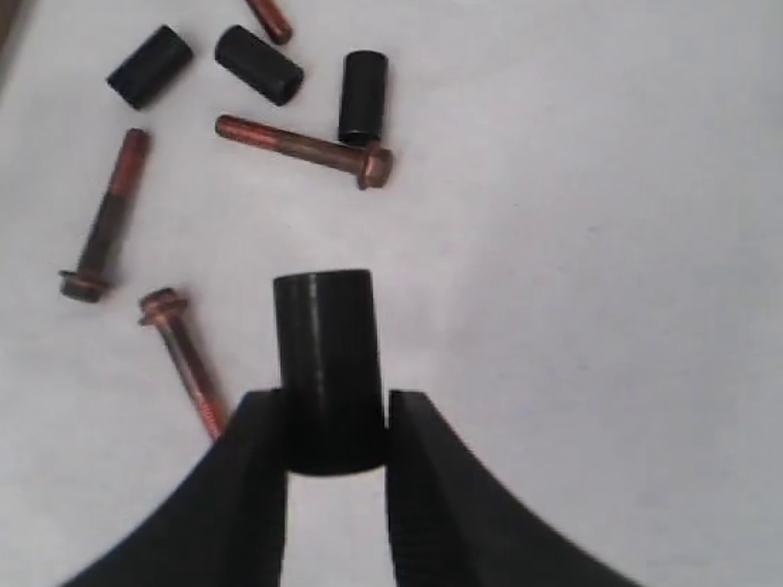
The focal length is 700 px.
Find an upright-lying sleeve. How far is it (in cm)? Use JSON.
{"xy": [363, 96], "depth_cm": 27.5}
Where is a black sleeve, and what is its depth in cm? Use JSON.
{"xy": [326, 336], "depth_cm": 11.6}
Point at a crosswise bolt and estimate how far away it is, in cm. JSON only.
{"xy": [299, 147], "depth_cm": 28.2}
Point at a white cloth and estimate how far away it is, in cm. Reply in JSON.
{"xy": [584, 315], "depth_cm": 26.9}
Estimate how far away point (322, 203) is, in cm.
28.7
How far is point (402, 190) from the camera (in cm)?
28.4
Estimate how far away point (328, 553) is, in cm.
26.7
